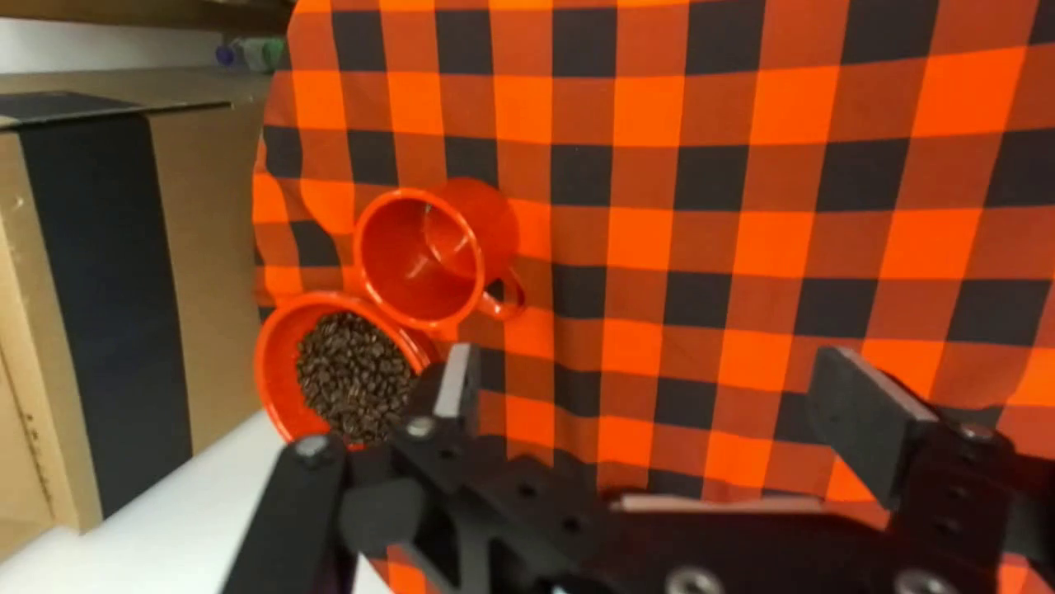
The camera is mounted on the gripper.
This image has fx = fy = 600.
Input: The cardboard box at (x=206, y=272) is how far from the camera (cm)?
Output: 61.0 centimeters
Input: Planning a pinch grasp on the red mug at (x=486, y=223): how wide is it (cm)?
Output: 10.6 centimeters
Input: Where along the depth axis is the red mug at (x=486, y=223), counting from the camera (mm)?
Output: 377 millimeters
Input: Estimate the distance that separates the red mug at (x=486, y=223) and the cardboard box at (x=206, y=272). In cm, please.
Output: 38.0 centimeters
